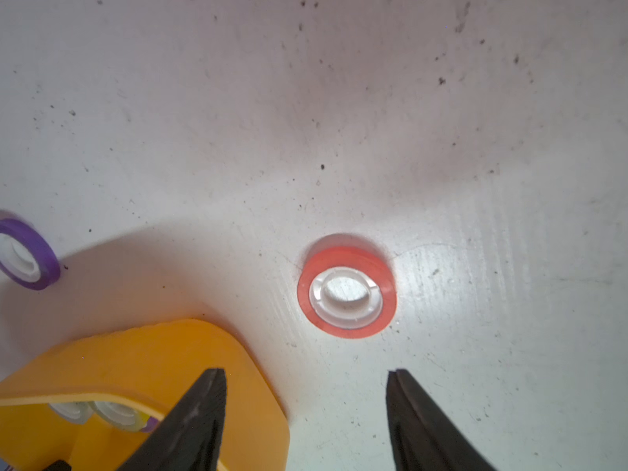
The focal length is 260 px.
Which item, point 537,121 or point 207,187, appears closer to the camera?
point 537,121

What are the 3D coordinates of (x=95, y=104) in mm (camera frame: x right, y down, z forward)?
(-112, -62, 134)

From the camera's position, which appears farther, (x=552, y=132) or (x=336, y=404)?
(x=336, y=404)

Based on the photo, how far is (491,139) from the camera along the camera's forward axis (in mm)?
104

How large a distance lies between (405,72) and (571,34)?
0.170ft

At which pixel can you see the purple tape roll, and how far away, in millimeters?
(20, 252), 199 millimeters

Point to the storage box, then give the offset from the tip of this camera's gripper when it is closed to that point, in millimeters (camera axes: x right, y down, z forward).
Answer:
[142,358], offset (-100, 16, 58)

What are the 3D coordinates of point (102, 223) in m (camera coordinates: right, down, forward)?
(-0.135, -0.007, 0.167)

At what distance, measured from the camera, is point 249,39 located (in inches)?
4.22

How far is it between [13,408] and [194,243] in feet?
0.802

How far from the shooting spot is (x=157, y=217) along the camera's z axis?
0.156 meters

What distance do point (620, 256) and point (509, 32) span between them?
3.88 inches

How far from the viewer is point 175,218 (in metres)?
0.153

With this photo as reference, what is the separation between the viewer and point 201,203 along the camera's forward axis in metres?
0.146

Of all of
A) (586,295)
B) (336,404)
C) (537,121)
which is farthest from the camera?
(336,404)

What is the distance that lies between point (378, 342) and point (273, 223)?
0.092 m

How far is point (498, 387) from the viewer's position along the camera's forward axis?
15.5 cm

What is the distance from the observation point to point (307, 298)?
0.491 feet

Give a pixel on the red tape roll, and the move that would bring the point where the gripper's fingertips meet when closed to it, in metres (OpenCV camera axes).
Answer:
(346,293), offset (0.018, -0.020, 0.054)

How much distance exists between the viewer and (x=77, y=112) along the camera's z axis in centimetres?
13.8
